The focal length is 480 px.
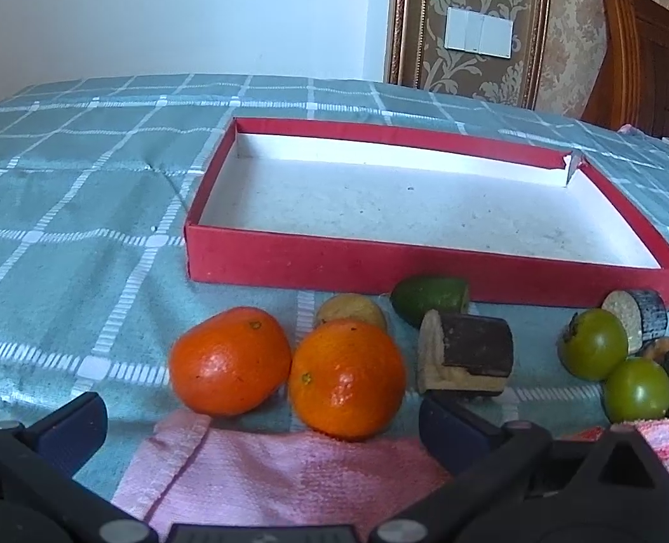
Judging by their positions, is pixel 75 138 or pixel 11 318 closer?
pixel 11 318

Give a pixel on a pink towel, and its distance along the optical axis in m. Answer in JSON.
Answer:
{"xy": [290, 477], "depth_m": 0.139}

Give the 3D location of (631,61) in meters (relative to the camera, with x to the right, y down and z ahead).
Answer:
(0.788, -0.532, 0.958)

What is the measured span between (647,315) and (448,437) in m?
0.168

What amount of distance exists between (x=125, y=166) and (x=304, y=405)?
28.8 centimetres

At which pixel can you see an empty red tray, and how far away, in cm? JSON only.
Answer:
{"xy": [404, 267], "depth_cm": 23.3}

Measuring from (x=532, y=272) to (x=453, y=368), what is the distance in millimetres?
87

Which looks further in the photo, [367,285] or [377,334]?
[367,285]

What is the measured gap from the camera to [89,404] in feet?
0.374

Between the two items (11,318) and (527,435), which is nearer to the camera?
(527,435)

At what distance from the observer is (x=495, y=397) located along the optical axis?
0.643 feet

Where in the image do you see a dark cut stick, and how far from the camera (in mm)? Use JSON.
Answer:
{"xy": [467, 353], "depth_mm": 181}

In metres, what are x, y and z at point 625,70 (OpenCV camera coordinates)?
(0.758, -0.501, 0.958)

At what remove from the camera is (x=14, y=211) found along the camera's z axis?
284 mm

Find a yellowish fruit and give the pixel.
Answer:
[350,312]

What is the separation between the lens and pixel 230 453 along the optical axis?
5.59 inches

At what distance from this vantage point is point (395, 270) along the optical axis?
0.765 feet

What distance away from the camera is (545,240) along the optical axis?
0.326 meters

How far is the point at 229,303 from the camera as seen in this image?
0.228m

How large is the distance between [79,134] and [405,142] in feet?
1.053

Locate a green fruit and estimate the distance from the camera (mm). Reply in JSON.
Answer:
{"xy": [429, 293], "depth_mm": 216}

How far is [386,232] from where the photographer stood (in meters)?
0.301
